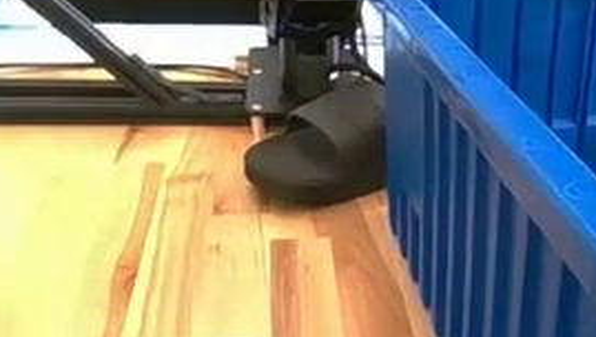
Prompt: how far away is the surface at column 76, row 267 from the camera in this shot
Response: about 21.0 inches

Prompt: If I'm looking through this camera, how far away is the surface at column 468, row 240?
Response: about 13.2 inches

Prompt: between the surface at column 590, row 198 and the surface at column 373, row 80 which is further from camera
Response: the surface at column 373, row 80

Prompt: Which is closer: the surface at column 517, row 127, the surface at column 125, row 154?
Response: the surface at column 517, row 127

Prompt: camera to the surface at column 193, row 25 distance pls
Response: about 42.9 inches

